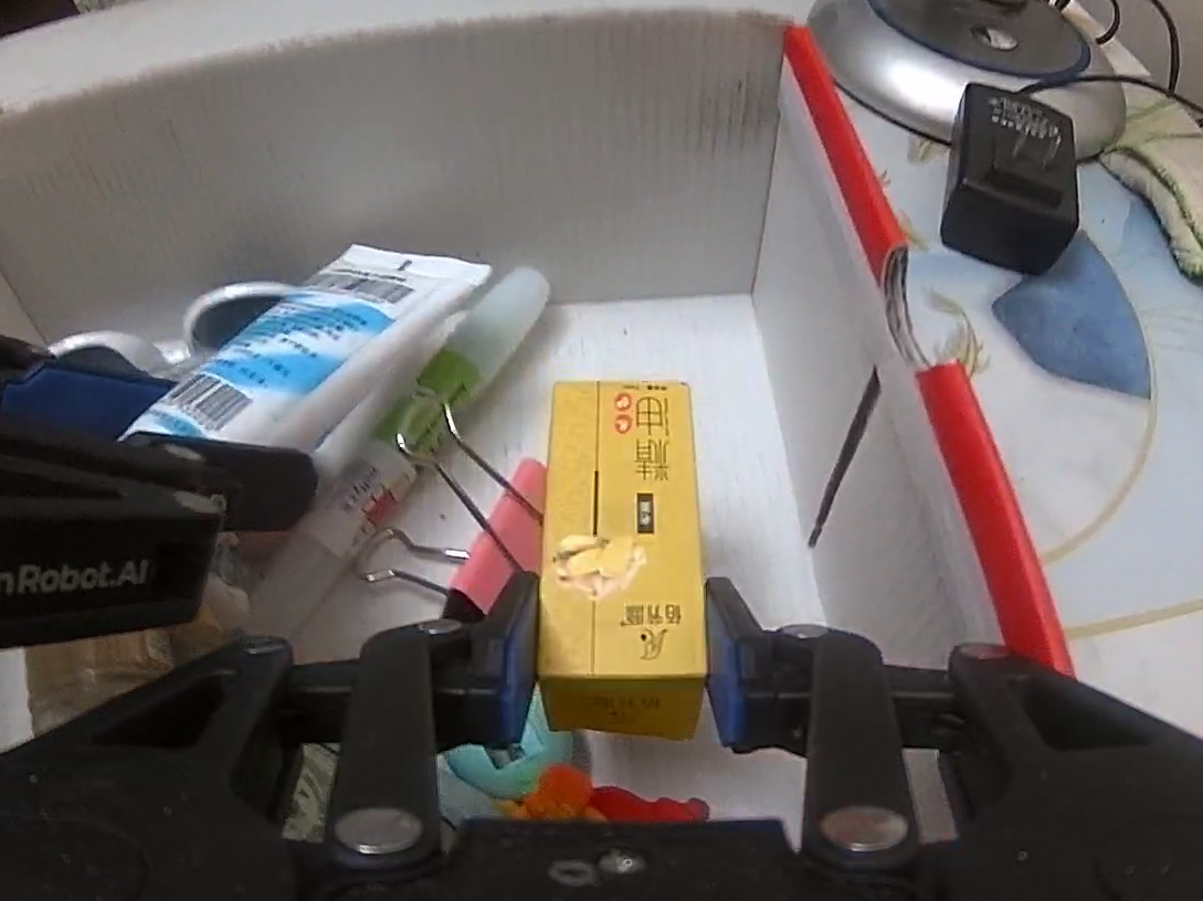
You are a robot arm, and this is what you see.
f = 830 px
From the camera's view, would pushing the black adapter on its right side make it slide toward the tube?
yes
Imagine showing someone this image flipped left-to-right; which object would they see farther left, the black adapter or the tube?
the black adapter
